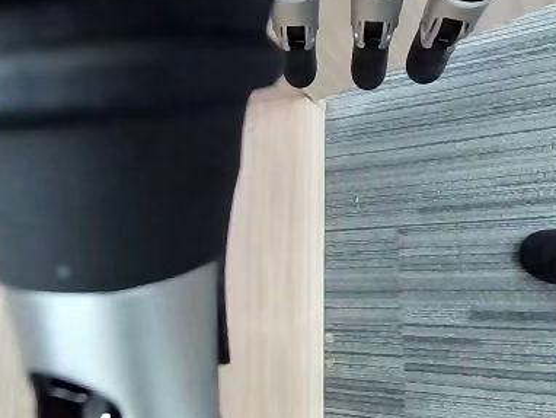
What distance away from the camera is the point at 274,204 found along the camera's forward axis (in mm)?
640

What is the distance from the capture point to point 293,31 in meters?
0.14

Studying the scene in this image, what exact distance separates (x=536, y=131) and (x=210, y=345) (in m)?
0.58

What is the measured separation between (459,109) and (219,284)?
1.958ft

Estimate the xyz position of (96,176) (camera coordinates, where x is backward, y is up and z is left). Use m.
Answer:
(-0.048, 0.003, 0.019)

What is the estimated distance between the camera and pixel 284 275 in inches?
24.17

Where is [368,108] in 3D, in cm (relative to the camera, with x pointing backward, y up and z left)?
(-65.2, 15.3, -13.9)

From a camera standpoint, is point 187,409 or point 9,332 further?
point 9,332

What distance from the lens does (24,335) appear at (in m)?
0.06

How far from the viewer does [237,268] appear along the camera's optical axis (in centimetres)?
66.2

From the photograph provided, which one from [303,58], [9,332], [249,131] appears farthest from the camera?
[249,131]

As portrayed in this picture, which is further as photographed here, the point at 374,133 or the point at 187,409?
the point at 374,133

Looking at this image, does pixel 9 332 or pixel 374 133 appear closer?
pixel 9 332

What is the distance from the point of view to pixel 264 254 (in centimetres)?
63.7

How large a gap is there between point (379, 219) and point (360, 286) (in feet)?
0.33

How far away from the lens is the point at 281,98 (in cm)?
64.3

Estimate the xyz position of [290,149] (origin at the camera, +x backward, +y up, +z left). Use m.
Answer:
(-0.637, 0.088, -0.019)

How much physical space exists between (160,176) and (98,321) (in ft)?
0.06

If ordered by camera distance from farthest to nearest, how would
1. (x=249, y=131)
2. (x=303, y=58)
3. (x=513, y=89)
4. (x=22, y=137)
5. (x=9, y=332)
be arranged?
(x=249, y=131), (x=513, y=89), (x=9, y=332), (x=303, y=58), (x=22, y=137)

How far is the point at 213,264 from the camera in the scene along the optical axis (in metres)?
0.06

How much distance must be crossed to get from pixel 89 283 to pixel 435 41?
14.1 cm

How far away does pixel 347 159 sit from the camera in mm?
659

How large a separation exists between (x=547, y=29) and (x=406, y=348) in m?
0.46
